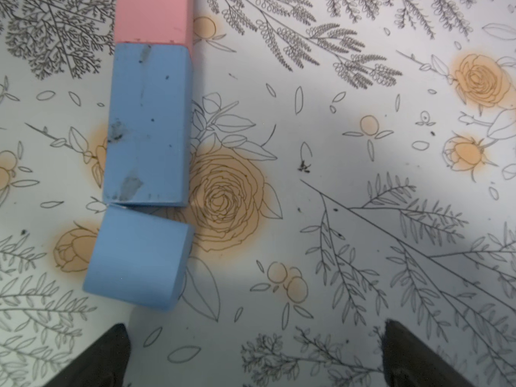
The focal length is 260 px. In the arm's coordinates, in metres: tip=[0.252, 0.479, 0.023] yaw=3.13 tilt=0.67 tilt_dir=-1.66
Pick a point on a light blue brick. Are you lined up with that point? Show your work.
Light blue brick: at (147, 122)
Going straight down, the gripper lands at: (253, 328)
Gap right in the image ≈ -0.044 m
Gap up in the image ≈ 0.075 m
Image right, in the arm's axes = (cos(yaw), sin(yaw)) = (cos(3.13), sin(3.13)) = (-1.000, 0.012)
Image up, in the arm's axes = (-sin(yaw), cos(yaw)) = (-0.012, -1.000)
Move = gap right * image right + gap up * image up = -0.044 * (-1.000, 0.012) + 0.075 * (-0.012, -1.000) = (0.043, -0.076) m
New position = tip + move = (0.252, 0.479) + (0.043, -0.076) = (0.295, 0.403) m
Distance to move = sqrt(0.043^2 + (-0.076)^2) = 0.087 m
Lined up (within 0.02 m)? 0.087 >= 0.02, so no
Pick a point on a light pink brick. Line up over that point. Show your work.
Light pink brick: at (153, 0)
Going straight down, the gripper lands at: (253, 328)
Gap right in the image ≈ -0.046 m
Gap up in the image ≈ 0.128 m
Image right, in the arm's axes = (cos(yaw), sin(yaw)) = (cos(3.13), sin(3.13)) = (-1.000, 0.012)
Image up, in the arm's axes = (-sin(yaw), cos(yaw)) = (-0.012, -1.000)
Move = gap right * image right + gap up * image up = -0.046 * (-1.000, 0.012) + 0.128 * (-0.012, -1.000) = (0.044, -0.129) m
New position = tip + move = (0.252, 0.479) + (0.044, -0.129) = (0.296, 0.350) m
Distance to move = sqrt(0.044^2 + (-0.129)^2) = 0.136 m
Already lined up (within 0.02 m)? 0.136 >= 0.02, so no
